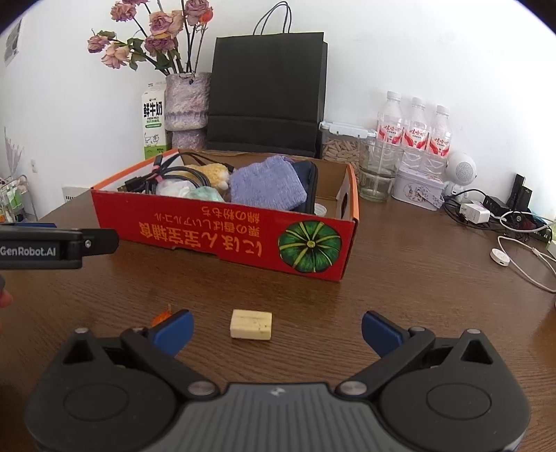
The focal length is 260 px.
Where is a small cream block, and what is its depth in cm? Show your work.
Position in the image: (247, 324)
Edges: (230, 323), (271, 326)
Apparent size = sqrt((271 - 230)^2 + (326 - 323)^2) = 41 px
True size ≈ 3.1 cm
Distance = focal length * true size / apparent size = 260 * 3.1 / 41 = 19.7 cm
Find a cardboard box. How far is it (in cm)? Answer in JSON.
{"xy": [242, 234], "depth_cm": 24.8}
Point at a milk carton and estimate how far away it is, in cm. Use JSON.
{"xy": [157, 138], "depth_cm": 59.7}
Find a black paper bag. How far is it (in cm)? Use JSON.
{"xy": [267, 80], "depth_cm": 45.2}
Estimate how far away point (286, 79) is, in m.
0.439
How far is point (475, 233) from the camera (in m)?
0.396
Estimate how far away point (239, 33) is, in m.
0.478
